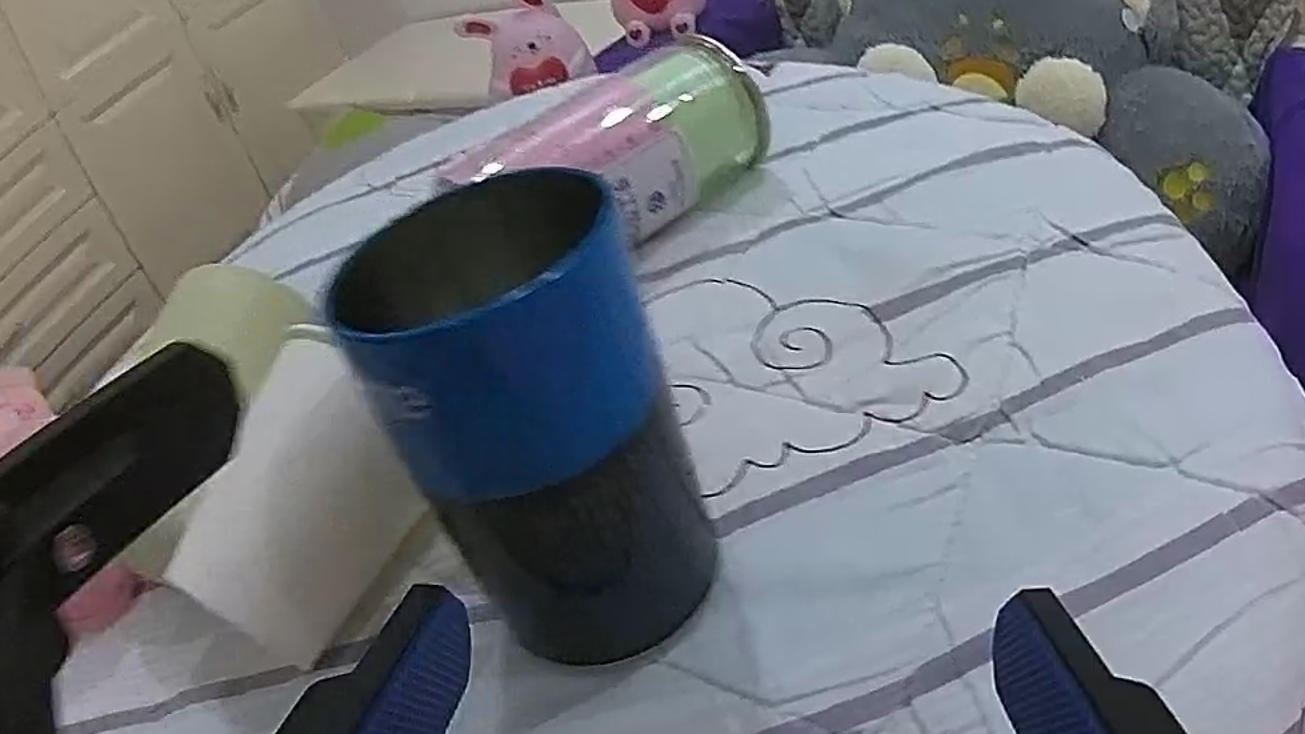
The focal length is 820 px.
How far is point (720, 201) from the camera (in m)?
0.35
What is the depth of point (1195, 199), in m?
0.63
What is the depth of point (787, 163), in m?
0.36
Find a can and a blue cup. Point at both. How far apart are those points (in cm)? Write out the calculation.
Can: at (672, 125), depth ≈ 31.3 cm
Blue cup: at (493, 336), depth ≈ 13.9 cm
Difference across the image ≈ 9.6 cm
Depth difference = 31.3 − 13.9 = 17.4 cm
Distance = √(difference across the image² + depth difference²) = √(9.6² + 17.4²) = 19.9 cm
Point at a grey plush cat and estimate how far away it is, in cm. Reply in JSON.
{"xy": [1057, 17], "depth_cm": 71.6}
